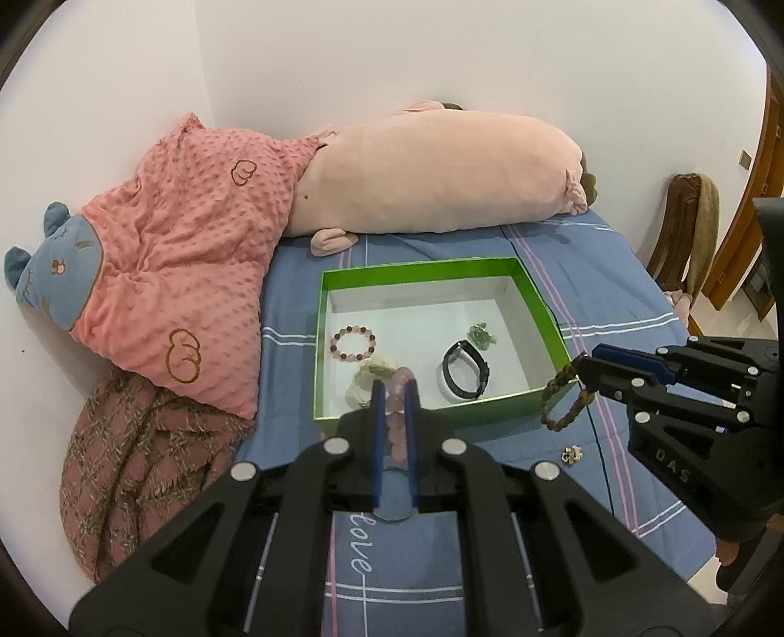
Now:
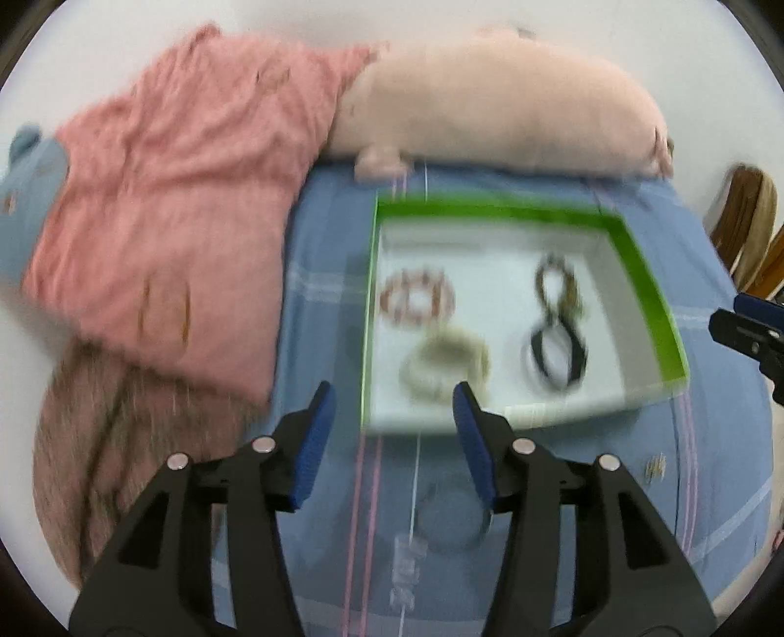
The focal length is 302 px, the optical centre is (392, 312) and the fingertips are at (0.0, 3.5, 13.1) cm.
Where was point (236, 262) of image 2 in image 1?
[228, 320]
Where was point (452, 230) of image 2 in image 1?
[381, 289]
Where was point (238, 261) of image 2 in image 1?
[229, 320]
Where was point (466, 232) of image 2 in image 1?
[396, 290]
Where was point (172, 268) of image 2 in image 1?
[186, 324]
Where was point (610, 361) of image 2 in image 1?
[518, 373]
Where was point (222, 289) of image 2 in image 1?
[220, 339]
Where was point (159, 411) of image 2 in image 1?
[175, 425]
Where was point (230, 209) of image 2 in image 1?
[220, 282]
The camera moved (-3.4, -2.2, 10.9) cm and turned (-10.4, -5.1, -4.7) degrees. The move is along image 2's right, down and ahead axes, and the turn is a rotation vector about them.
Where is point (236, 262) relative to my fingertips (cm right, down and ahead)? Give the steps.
In image 1: (228, 320)
Lens distortion: too large to triangulate
Depth ≈ 23.2 cm
Right of the camera ≈ -13.3 cm
Down from the camera ≈ -4.2 cm
From the fingertips = (right, down, depth) - fingertips = (-13.3, -4.2, 23.2) - (0.0, 3.5, 13.1) = (-13.3, -7.7, 10.1) cm
Would the fingertips close on that exact spot? no
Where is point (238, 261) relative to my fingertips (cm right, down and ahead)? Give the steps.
In image 1: (229, 320)
Lens distortion: too large to triangulate
Depth ≈ 23.4 cm
Right of the camera ≈ -13.2 cm
Down from the camera ≈ -4.3 cm
From the fingertips = (right, down, depth) - fingertips = (-13.2, -4.3, 23.4) - (0.0, 3.5, 13.1) = (-13.2, -7.8, 10.3) cm
Would the fingertips close on that exact spot? no
